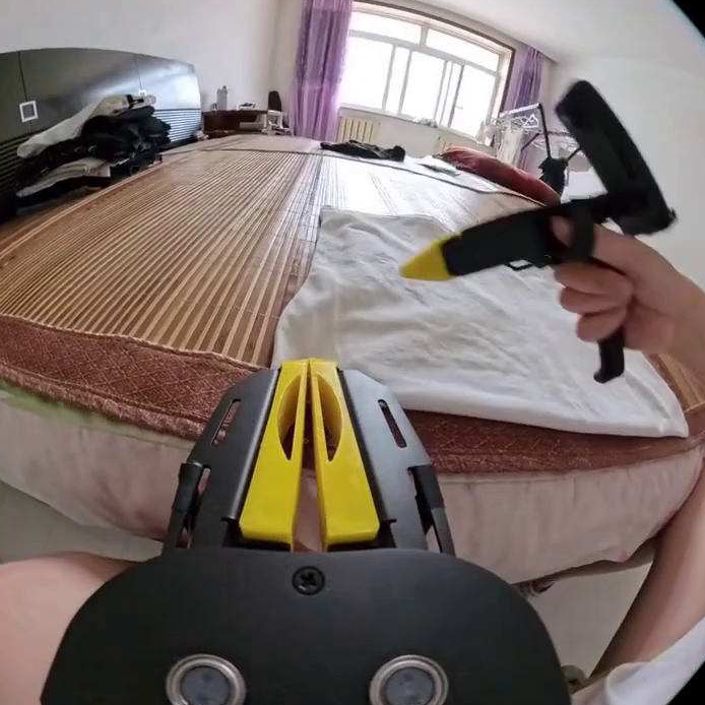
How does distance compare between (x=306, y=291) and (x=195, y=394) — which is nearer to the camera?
(x=195, y=394)

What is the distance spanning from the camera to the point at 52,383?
0.486ft

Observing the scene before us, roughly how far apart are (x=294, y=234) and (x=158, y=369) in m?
0.312

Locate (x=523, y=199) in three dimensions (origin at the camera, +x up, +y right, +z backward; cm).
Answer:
(72.7, 84.9, -116.4)

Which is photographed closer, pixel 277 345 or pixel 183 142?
pixel 277 345

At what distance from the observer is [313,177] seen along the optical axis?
0.742 meters

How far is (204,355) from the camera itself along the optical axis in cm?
21.0

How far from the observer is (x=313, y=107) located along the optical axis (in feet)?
10.520

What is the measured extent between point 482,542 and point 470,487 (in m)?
0.055

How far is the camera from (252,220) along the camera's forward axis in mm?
440

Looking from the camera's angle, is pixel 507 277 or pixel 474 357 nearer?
pixel 474 357

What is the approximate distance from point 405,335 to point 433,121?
4928 mm

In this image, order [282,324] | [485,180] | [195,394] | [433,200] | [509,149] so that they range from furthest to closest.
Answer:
1. [509,149]
2. [485,180]
3. [433,200]
4. [282,324]
5. [195,394]

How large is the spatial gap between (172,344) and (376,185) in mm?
786

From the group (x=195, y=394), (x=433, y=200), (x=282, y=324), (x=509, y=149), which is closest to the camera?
(x=195, y=394)

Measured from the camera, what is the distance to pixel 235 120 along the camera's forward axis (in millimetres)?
1895

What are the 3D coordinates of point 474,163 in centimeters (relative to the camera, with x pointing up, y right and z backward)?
(115.7, 79.6, -149.9)

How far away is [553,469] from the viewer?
0.211 metres

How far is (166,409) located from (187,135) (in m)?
2.423

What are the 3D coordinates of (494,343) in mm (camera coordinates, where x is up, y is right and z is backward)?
(10, 157, -301)

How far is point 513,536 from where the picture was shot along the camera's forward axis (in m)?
0.190

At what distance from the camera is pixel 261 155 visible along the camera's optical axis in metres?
0.938

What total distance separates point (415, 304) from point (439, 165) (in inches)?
65.13
